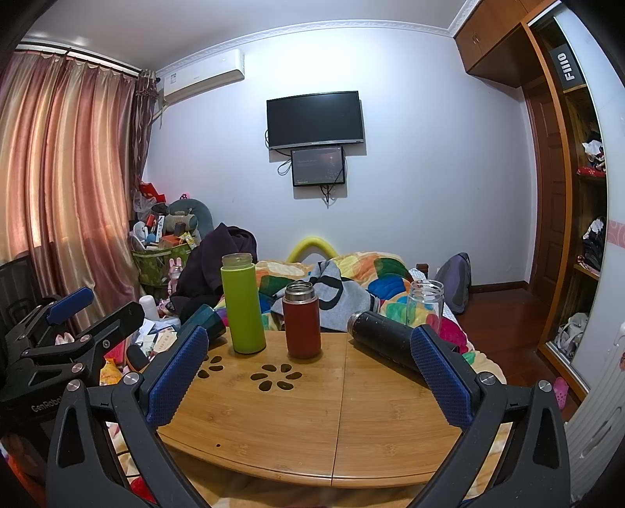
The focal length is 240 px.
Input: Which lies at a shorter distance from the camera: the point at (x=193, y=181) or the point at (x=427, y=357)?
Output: That would be the point at (x=427, y=357).
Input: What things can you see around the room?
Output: I can see bottles and a clear jar on a wooden table, a bed with colourful bedding, a wall-mounted screen, an air conditioner, curtains, a backpack and open shelves.
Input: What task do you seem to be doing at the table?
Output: Handling bottles on a table
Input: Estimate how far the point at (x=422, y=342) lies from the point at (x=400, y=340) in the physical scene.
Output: I get 27.4 cm.
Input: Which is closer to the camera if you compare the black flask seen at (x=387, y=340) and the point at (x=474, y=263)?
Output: The black flask seen at (x=387, y=340) is closest.
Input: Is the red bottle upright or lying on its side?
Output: Upright
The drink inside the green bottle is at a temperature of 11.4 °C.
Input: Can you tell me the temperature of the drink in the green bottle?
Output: The drink in the green bottle is at 11.4 °C.
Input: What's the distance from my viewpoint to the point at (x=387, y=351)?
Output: I'd say 35.1 cm.
